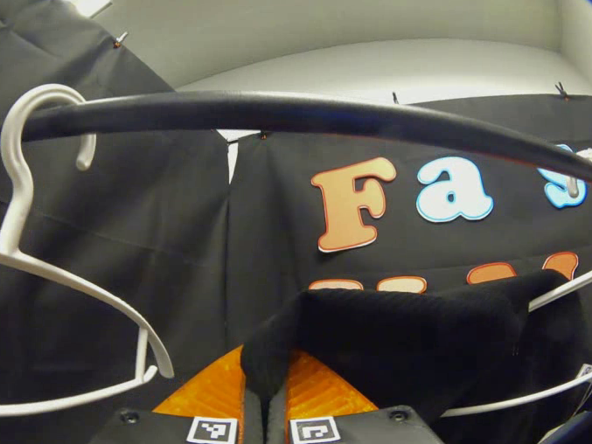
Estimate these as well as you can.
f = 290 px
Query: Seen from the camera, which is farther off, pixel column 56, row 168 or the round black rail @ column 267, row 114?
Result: Pixel column 56, row 168
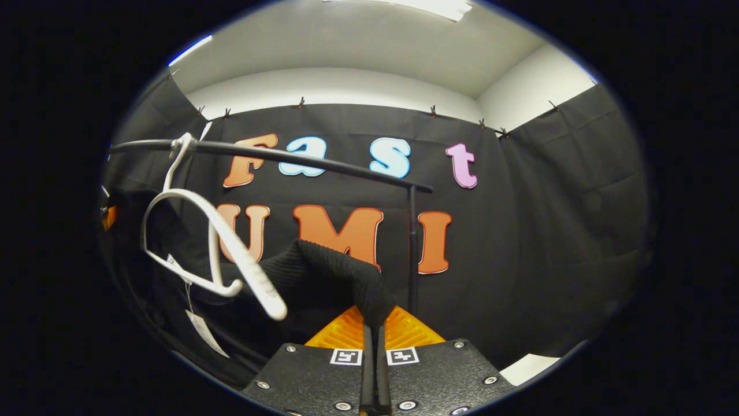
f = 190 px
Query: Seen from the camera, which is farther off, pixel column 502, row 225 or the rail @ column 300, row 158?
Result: Pixel column 502, row 225
